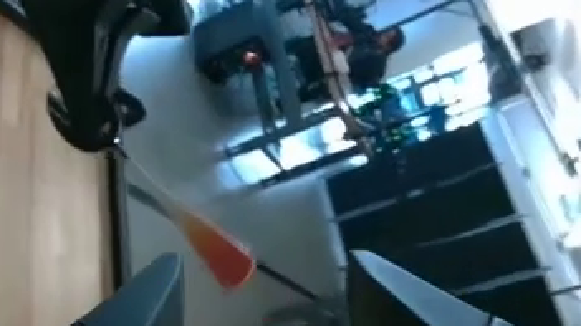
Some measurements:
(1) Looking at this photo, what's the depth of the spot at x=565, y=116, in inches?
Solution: 181.7in
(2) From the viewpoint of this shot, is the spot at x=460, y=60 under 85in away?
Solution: No
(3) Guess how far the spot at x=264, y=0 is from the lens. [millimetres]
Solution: 3834mm
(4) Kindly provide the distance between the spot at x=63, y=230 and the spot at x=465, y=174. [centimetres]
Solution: 435.1cm
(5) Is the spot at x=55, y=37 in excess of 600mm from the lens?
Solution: No
